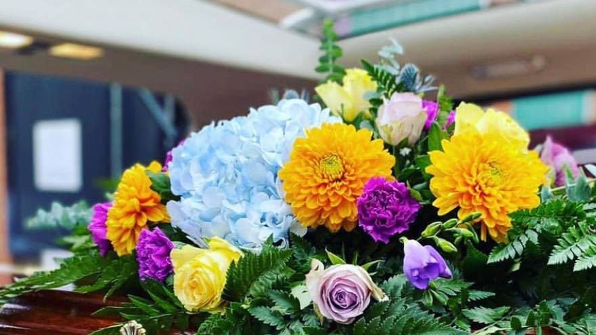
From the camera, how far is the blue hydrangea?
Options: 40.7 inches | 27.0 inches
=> 40.7 inches
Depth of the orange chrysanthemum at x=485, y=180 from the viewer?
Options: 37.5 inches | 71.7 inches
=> 37.5 inches
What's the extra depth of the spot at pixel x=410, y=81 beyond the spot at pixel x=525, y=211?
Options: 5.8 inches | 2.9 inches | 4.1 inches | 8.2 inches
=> 5.8 inches
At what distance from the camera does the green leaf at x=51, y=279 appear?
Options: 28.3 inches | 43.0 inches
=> 43.0 inches
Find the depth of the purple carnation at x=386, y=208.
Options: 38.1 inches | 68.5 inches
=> 38.1 inches
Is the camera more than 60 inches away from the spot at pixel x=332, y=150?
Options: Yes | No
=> No
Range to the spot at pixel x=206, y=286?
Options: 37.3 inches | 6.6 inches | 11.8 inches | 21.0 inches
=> 37.3 inches
